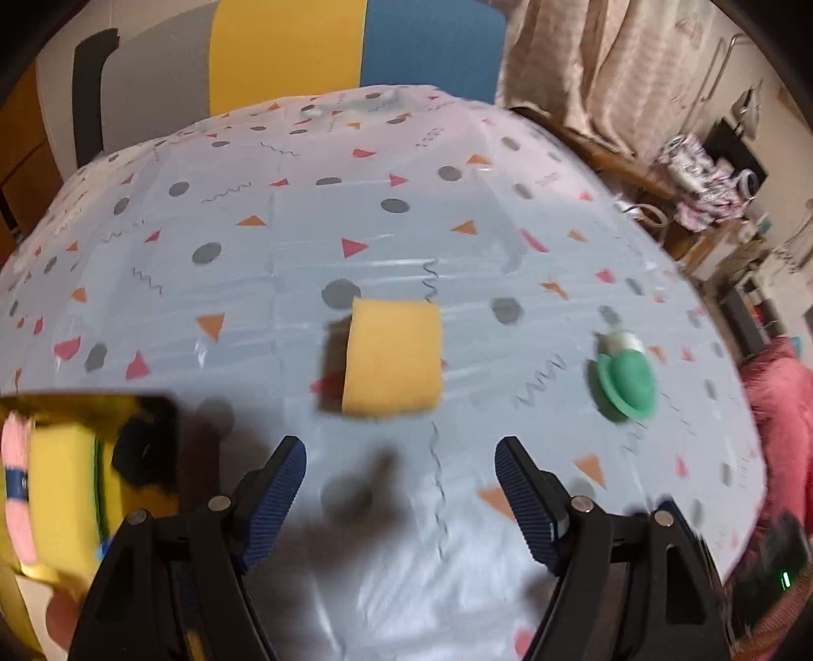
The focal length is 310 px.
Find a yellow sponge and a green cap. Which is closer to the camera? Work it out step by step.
Yellow sponge: at (394, 375), depth ≈ 17.1 cm
Green cap: at (625, 375), depth ≈ 21.5 cm
Comparison: 17.1 < 21.5
Closer: yellow sponge
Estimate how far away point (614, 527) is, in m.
0.062
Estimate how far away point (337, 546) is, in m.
0.153
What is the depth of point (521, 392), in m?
0.223
